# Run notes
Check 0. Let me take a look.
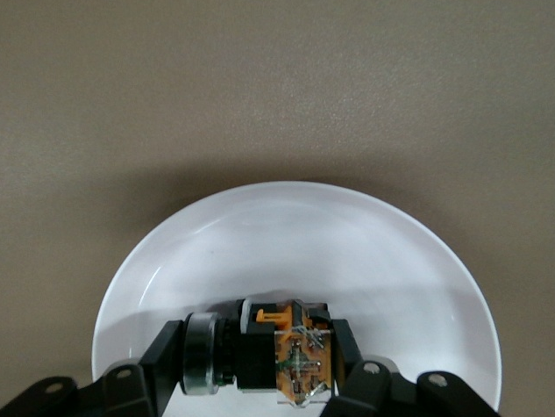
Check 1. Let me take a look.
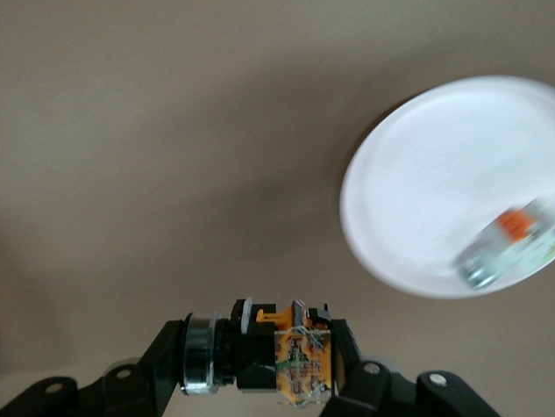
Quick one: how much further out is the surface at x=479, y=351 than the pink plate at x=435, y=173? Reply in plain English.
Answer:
Estimated 77 mm.
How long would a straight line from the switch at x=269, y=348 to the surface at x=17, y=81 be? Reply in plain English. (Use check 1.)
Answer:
Close to 329 mm.
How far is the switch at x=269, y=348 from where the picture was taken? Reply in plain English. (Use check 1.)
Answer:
It's roughly 142 mm from the lens.
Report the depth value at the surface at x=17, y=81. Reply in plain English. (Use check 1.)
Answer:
302 mm.
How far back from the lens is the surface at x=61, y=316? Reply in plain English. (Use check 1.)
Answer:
About 434 mm from the camera.
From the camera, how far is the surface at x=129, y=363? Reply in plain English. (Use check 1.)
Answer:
116 mm.
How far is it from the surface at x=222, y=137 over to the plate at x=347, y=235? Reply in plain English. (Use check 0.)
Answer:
approx 73 mm
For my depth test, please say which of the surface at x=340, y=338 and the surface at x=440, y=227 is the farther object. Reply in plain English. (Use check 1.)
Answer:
It's the surface at x=440, y=227.
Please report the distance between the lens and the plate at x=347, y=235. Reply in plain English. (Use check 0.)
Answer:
It's roughly 155 mm from the lens.
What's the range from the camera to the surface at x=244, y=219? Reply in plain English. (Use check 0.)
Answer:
Around 156 mm.
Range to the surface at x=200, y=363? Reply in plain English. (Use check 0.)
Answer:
Its depth is about 140 mm.
